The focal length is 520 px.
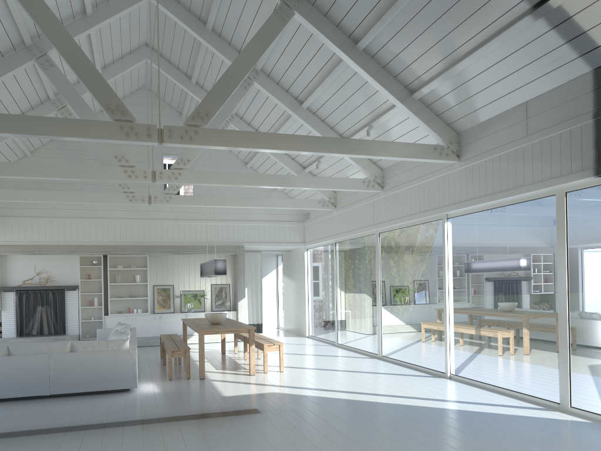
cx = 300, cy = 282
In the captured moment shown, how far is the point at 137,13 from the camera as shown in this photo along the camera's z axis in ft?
29.6

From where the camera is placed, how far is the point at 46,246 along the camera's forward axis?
11795mm

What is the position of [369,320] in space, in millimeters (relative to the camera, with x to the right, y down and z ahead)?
(1348, 754, 10110)

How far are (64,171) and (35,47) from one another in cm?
186

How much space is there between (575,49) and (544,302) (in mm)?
2614

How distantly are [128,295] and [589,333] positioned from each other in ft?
34.4

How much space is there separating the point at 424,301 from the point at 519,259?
7.05 ft

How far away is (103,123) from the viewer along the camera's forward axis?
576 centimetres

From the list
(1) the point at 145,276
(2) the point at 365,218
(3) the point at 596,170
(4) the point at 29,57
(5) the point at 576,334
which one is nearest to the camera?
(3) the point at 596,170

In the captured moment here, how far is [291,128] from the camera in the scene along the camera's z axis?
33.0ft

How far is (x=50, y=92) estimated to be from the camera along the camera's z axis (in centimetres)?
948

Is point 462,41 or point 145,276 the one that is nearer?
point 462,41

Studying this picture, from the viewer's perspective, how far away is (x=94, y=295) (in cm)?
1254

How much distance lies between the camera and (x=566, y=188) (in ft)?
18.0

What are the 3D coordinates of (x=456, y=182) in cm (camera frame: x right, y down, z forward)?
(219, -140, 726)

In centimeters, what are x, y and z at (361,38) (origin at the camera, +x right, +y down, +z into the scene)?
(78, -311, 660)

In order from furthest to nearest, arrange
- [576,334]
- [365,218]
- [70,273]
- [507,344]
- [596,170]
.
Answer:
1. [70,273]
2. [365,218]
3. [507,344]
4. [576,334]
5. [596,170]

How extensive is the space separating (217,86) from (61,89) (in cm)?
310

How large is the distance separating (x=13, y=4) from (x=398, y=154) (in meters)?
5.27

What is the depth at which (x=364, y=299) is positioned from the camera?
1033cm

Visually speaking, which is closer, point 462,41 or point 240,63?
point 462,41

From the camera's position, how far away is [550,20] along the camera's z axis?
4870 mm
